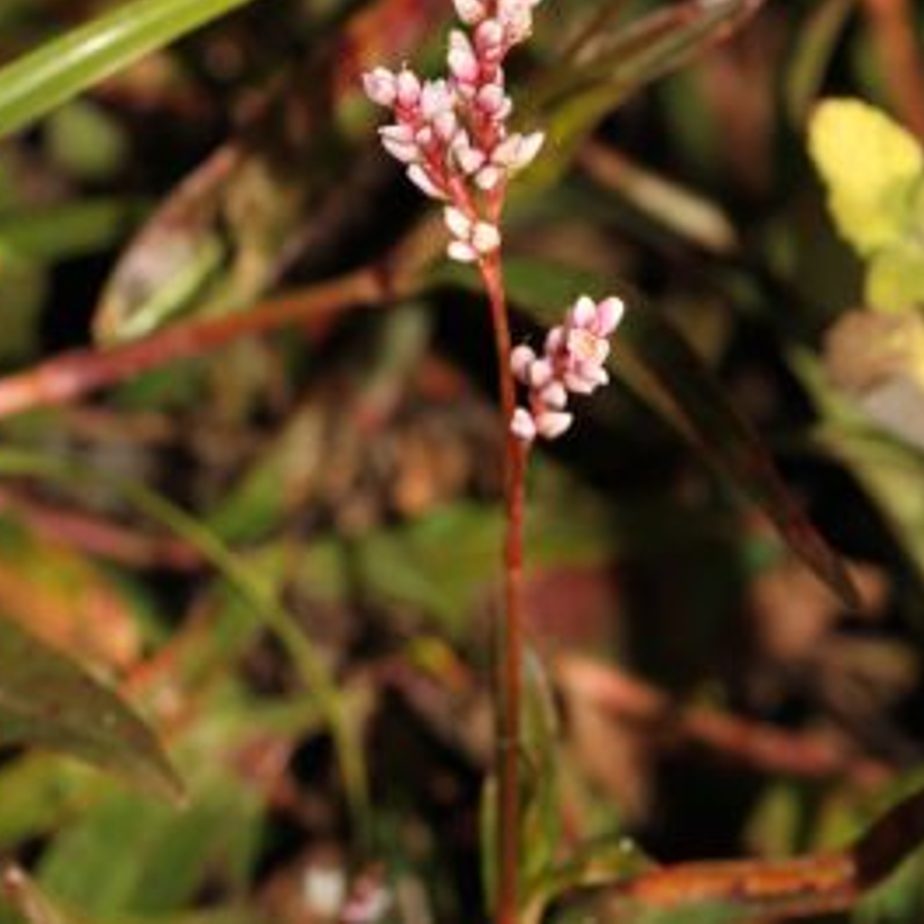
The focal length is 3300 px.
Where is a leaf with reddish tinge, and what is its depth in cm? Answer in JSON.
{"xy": [799, 873], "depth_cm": 26.2}
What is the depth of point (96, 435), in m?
0.305
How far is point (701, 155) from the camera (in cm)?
32.3
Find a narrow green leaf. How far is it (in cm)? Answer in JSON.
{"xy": [687, 407], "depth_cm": 25.6}
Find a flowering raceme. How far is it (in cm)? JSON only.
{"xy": [484, 138], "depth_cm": 22.2}
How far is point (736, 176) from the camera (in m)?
0.323
